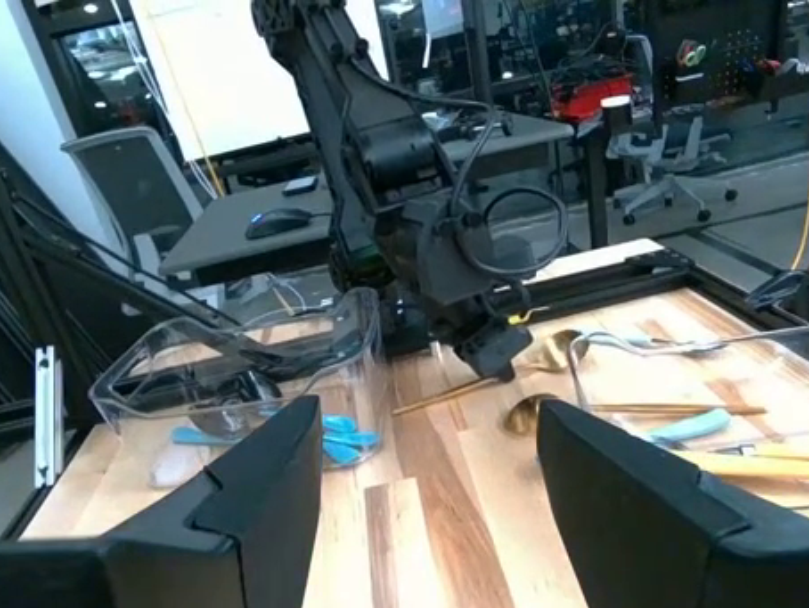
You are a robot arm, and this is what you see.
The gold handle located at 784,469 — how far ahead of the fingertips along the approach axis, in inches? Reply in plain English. The gold handle located at 784,469: 9.3 inches.
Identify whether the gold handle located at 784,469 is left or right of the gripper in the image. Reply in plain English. That's right.
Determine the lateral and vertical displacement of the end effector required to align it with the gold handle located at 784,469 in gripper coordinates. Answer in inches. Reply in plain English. Move 10.3 inches to the right and 7.1 inches down.
